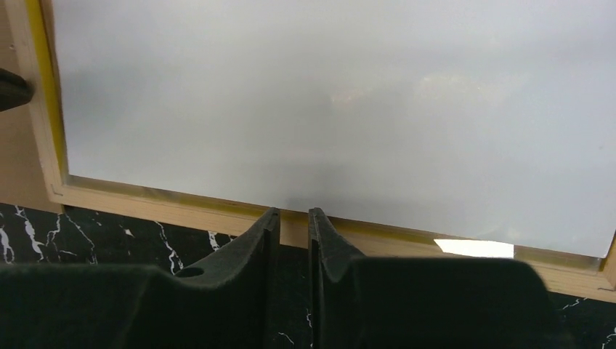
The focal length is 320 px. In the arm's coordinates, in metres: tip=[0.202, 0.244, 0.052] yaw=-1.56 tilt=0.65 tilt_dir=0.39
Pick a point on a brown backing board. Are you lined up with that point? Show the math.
Brown backing board: at (206, 214)
Spot straight below the gripper: (306, 196)
Gap right in the image ~ -0.061 m
Gap up in the image ~ -0.014 m
Image right, in the arm's axes = (cos(yaw), sin(yaw)) = (cos(-1.56), sin(-1.56)) = (0.011, -1.000)
Image up, in the arm's axes = (-sin(yaw), cos(yaw)) = (1.000, 0.011)
Move = gap right * image right + gap up * image up = -0.061 * (0.011, -1.000) + (-0.014) * (1.000, 0.011) = (-0.015, 0.061) m
Goal = tip + move = (0.202, 0.244) + (-0.015, 0.061) = (0.187, 0.305) m
Length of the move = sqrt((-0.015)**2 + 0.061**2) = 0.063 m
Lined up (within 0.02 m)? 0.063 >= 0.02, so no
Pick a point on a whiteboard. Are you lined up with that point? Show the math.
Whiteboard: at (411, 114)
Spot straight below the gripper: (306, 196)
Gap right in the image ~ 0.052 m
Gap up in the image ~ 0.045 m
Image right, in the arm's axes = (cos(yaw), sin(yaw)) = (cos(-1.56), sin(-1.56)) = (0.011, -1.000)
Image up, in the arm's axes = (-sin(yaw), cos(yaw)) = (1.000, 0.011)
Move = gap right * image right + gap up * image up = 0.052 * (0.011, -1.000) + 0.045 * (1.000, 0.011) = (0.046, -0.052) m
Goal = tip + move = (0.202, 0.244) + (0.046, -0.052) = (0.248, 0.192) m
Length of the move = sqrt(0.046**2 + (-0.052)**2) = 0.069 m
Lined up (within 0.02 m)? 0.069 >= 0.02, so no
